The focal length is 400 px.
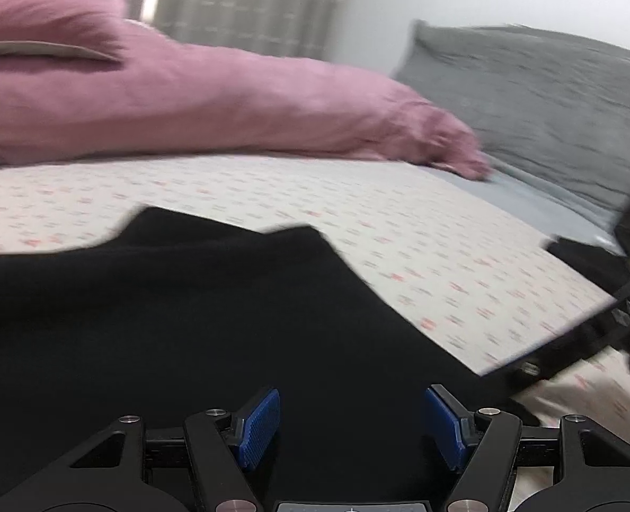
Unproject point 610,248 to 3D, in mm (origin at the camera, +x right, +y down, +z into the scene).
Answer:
(667, -35, 720)

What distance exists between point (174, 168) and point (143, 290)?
1.222ft

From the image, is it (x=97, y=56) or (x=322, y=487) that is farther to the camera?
(x=97, y=56)

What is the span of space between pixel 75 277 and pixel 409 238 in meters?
0.36

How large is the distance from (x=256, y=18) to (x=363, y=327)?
252.2 cm

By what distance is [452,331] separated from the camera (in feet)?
0.91

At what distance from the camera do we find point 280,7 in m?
2.20

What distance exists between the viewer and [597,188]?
994 millimetres

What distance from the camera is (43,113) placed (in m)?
0.47

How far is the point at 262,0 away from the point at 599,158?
2130mm

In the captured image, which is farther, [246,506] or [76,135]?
[76,135]

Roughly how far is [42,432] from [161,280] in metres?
0.13

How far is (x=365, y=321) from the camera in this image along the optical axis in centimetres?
25.1

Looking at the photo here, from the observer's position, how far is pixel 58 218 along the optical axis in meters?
0.34

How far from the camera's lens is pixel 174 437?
3.58 inches

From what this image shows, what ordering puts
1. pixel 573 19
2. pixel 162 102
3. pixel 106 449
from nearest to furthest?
1. pixel 106 449
2. pixel 162 102
3. pixel 573 19

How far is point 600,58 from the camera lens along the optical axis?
1.00 m

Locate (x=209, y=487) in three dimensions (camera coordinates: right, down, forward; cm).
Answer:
(-2.1, 4.3, 6.4)

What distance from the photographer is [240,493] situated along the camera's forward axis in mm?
63

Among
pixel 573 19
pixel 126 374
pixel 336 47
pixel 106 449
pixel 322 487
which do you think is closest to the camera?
pixel 106 449

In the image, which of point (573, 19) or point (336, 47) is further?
point (336, 47)

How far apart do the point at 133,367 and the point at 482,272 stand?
14.05 inches

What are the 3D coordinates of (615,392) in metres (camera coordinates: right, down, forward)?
(0.232, 0.101, 0.227)
